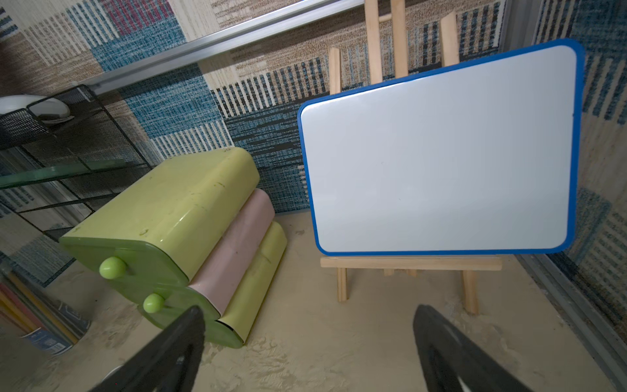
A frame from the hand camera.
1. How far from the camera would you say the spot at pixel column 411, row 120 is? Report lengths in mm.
approximately 268 mm
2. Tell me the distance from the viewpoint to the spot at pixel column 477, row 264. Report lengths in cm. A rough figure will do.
approximately 27 cm
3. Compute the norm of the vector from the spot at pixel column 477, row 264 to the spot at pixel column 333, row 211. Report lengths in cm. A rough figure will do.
approximately 19 cm
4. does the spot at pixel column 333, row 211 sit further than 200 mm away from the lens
yes
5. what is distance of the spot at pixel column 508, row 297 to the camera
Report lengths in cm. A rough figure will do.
approximately 31 cm
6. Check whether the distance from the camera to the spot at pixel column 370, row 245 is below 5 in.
no
